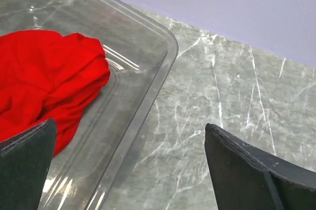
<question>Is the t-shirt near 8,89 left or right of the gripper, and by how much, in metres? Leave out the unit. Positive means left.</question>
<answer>0.172</answer>
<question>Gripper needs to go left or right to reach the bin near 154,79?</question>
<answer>right</answer>
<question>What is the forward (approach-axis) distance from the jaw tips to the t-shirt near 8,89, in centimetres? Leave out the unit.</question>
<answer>14.5</answer>
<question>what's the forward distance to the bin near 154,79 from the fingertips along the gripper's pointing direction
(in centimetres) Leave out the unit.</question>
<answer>17.9</answer>
